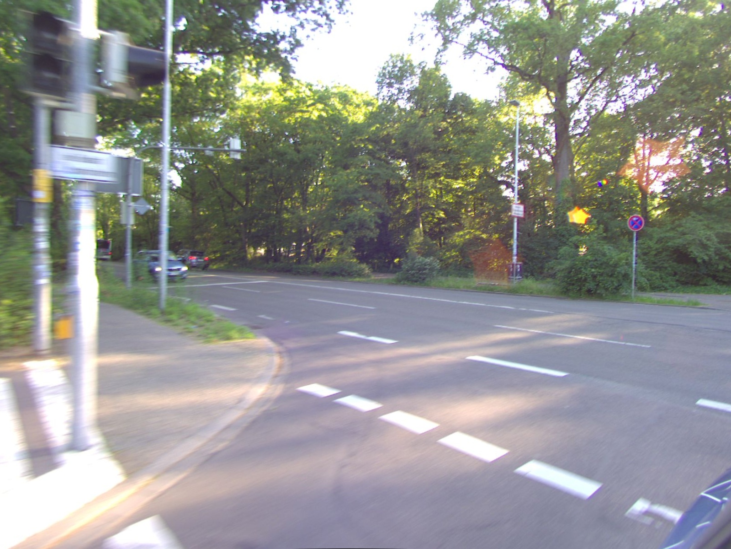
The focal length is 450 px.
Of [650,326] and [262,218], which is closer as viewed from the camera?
[650,326]

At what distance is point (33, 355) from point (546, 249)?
26575 millimetres

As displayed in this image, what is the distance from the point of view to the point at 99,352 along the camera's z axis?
20.3ft

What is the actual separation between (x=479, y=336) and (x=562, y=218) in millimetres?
20319

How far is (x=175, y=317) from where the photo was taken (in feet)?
31.2

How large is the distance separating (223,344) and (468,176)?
151 ft

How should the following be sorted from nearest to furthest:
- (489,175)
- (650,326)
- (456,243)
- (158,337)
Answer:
(158,337) < (650,326) < (489,175) < (456,243)

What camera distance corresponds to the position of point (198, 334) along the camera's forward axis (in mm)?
8052

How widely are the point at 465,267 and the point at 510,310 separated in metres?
20.2

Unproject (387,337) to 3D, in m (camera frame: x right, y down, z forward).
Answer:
(0.40, 1.11, 8.38)

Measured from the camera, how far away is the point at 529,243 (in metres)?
27.1

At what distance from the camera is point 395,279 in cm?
2563

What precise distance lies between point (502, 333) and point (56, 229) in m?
19.9

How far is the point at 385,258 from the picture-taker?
1517 inches

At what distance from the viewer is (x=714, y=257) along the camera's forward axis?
908 inches

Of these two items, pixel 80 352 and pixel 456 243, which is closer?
pixel 80 352

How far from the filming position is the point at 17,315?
6.37 metres

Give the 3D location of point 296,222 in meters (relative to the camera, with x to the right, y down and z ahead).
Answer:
(-4.87, -3.55, 31.97)

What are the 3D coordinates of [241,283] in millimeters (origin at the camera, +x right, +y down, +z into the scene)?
(-5754, 391, 20775)

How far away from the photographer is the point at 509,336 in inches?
334

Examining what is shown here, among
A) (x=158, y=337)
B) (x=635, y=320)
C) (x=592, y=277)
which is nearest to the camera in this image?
(x=158, y=337)

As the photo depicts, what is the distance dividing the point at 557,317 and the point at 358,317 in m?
4.74

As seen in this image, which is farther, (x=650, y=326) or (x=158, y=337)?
(x=650, y=326)
